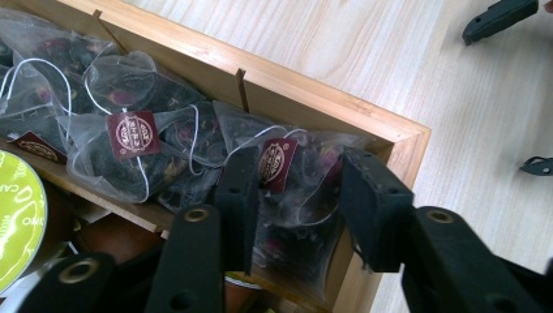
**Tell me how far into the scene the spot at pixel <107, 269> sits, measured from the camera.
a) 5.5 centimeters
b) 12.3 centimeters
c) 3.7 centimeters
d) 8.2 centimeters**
a

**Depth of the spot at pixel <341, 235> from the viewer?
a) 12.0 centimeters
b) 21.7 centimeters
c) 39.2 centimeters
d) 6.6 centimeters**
a

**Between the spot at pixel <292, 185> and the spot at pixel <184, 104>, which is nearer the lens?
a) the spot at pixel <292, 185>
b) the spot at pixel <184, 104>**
a

